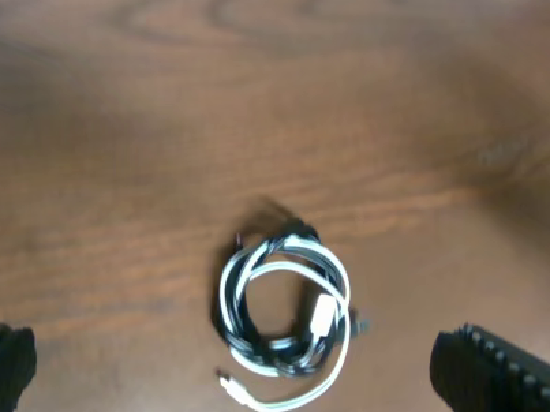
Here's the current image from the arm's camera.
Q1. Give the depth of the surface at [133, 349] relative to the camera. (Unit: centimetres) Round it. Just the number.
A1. 30

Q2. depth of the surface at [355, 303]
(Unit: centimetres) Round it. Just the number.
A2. 39

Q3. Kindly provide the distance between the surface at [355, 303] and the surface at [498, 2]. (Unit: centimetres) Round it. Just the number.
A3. 48

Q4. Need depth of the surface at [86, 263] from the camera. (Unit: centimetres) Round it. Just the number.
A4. 31

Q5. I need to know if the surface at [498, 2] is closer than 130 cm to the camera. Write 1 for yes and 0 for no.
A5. 1

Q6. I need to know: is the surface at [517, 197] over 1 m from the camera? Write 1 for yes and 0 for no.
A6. 0

